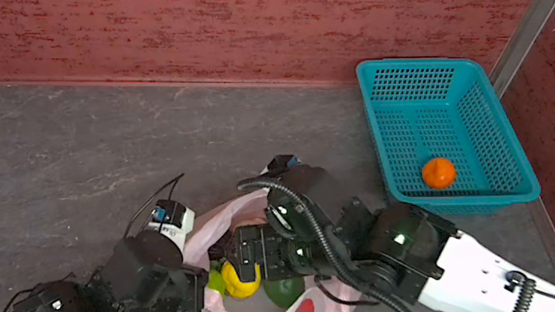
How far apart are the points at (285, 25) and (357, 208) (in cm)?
66.7
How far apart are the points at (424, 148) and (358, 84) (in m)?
0.19
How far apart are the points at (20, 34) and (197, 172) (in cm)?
48.8
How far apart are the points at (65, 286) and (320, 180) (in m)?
0.28
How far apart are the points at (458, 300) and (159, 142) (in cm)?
74.4
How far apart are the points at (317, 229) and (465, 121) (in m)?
0.77
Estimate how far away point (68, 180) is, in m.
1.07
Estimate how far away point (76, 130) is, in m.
1.16
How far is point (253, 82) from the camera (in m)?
1.27
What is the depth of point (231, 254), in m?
0.70
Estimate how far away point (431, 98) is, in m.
1.20
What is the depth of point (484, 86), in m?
1.11
